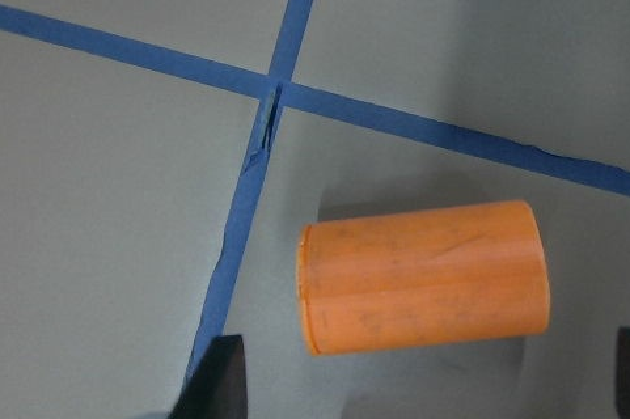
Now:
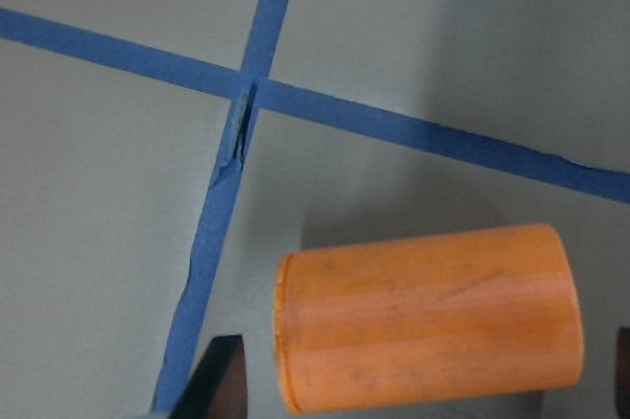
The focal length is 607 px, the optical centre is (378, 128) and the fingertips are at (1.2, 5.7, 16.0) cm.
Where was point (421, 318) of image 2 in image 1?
[416, 271]
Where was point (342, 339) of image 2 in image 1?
[353, 288]
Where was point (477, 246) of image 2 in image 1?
[463, 216]
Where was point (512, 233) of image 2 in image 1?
[493, 207]
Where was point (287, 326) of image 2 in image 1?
[308, 278]
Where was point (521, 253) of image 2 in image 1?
[499, 221]
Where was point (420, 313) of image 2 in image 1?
[416, 267]
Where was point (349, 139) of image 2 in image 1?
[361, 133]
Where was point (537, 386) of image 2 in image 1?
[514, 331]
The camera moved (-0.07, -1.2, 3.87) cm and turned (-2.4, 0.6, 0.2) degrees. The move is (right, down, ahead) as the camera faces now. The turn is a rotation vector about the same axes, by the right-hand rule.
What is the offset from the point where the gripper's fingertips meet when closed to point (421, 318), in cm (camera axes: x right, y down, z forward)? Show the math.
In image 1: (416, 271)
Lens distortion: small
Without the rotation = (416, 271) rotated by (2.4, -0.6, -0.2) degrees = (410, 244)
Parallax in y = 244 - 318 = -74 px
Pixels from centre = 244 - 128 = 116 px
Depth = (focal length × move down - pixels from centre × move ahead) / parallax = (607 × (-1.2) - 116 × 3.87) / (-74) = (-728.4 - 448.92) / (-74) = -1177.32 / (-74) = 15.9 cm
Right of the camera = (x - centre x) × depth / focal length = (421 - 378) × 15.9 / 607 = 1.1 cm
Down from the camera = (y - centre y) × depth / focal length = (318 - 128) × 15.9 / 607 = 5.0 cm
From the fingertips = (right, down, depth) - fingertips = (1.1, 5.0, 15.9) - (1.2, 5.7, 16.0) = (-0.1, -0.7, -0.1) cm
Is that point where the fingertips would close? yes
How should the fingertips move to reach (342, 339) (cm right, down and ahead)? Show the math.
In image 1: (353, 288)
Lens distortion: small
Without the rotation = (353, 288) rotated by (2.4, -0.6, -0.2) degrees = (347, 261)
Parallax in y = 261 - 339 = -78 px
Pixels from centre = 261 - 128 = 133 px
Depth = (focal length × move down - pixels from centre × move ahead) / parallax = (607 × (-1.2) - 133 × 3.87) / (-78) = (-728.4 - 514.71) / (-78) = -1243.11 / (-78) = 15.9 cm
Right of the camera = (x - centre x) × depth / focal length = (342 - 378) × 15.9 / 607 = -0.9 cm
Down from the camera = (y - centre y) × depth / focal length = (339 - 128) × 15.9 / 607 = 5.5 cm
From the fingertips = (right, down, depth) - fingertips = (-0.9, 5.5, 15.9) - (1.2, 5.7, 16.0) = (-2.1, -0.2, -0.1) cm
Is that point where the fingertips would close? maybe
